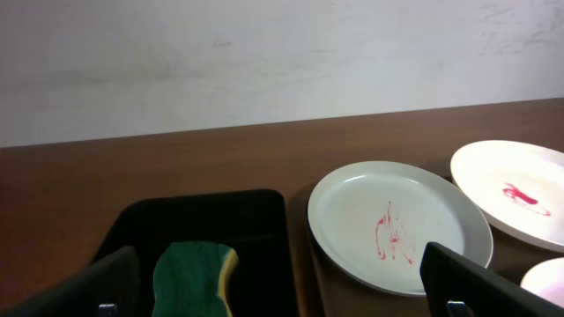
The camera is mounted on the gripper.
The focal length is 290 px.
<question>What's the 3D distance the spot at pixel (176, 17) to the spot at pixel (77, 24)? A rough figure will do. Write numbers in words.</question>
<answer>Seventeen centimetres</answer>
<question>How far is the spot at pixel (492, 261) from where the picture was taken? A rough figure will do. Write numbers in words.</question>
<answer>Twenty-nine centimetres</answer>
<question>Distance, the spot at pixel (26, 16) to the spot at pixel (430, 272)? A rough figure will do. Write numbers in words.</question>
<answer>Sixty-nine centimetres</answer>
